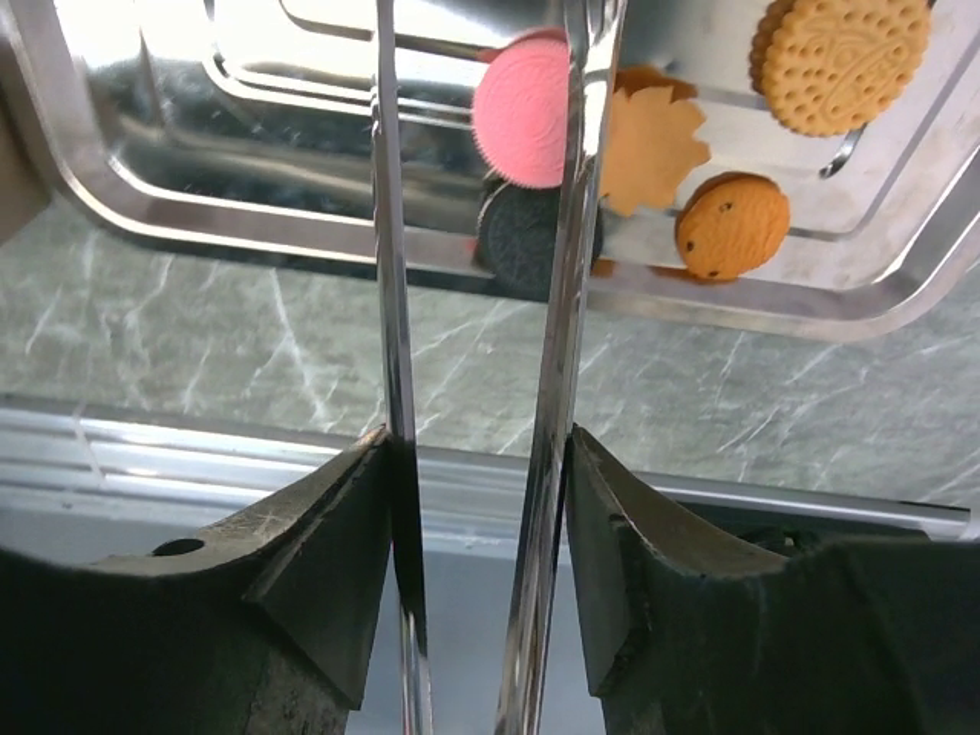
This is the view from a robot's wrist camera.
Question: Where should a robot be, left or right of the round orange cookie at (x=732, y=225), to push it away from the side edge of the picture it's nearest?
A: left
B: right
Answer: B

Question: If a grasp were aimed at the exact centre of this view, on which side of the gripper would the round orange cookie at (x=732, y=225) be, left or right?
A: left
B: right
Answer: B

